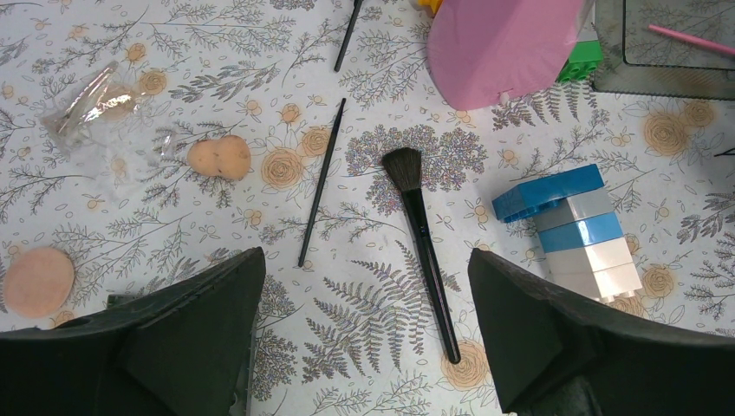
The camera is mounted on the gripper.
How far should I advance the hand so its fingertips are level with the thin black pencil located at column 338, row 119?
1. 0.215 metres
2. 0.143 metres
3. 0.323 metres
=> 1. 0.215 metres
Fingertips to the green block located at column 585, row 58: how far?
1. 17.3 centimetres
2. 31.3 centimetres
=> 2. 31.3 centimetres
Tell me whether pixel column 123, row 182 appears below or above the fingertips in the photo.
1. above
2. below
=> 1. above
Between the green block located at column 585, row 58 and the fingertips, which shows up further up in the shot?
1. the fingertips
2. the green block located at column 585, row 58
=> 2. the green block located at column 585, row 58
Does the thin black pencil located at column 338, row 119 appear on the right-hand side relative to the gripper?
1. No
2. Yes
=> 1. No
